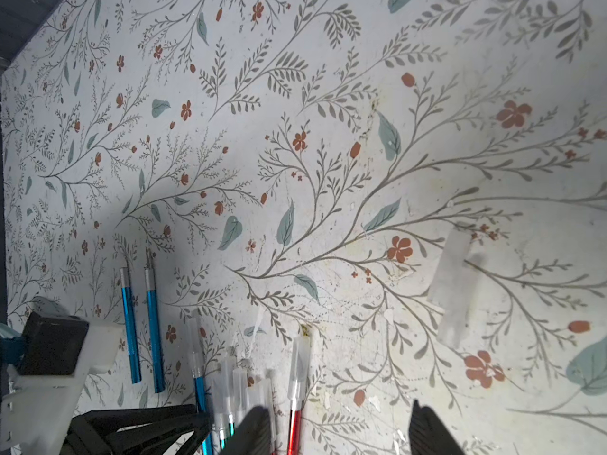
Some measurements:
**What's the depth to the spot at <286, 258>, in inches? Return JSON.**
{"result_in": 9.6}

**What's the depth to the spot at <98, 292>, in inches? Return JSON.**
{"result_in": 16.2}

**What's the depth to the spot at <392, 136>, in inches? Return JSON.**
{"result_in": 7.7}

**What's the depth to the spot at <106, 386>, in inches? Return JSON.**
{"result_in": 15.5}

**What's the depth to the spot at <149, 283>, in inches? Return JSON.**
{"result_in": 13.4}

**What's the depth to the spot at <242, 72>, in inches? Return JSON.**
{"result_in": 11.0}

